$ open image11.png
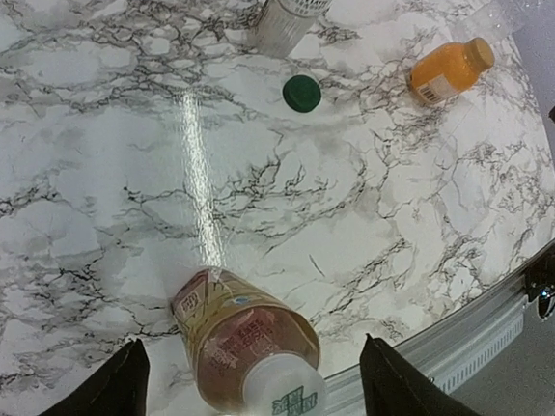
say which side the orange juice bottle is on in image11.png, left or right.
right
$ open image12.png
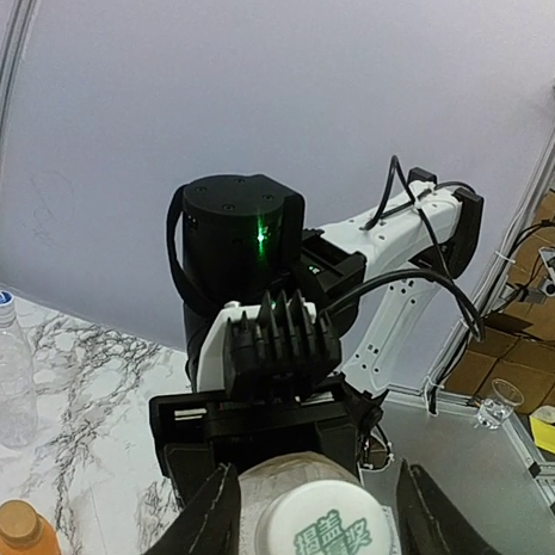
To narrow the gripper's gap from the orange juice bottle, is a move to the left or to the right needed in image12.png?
left
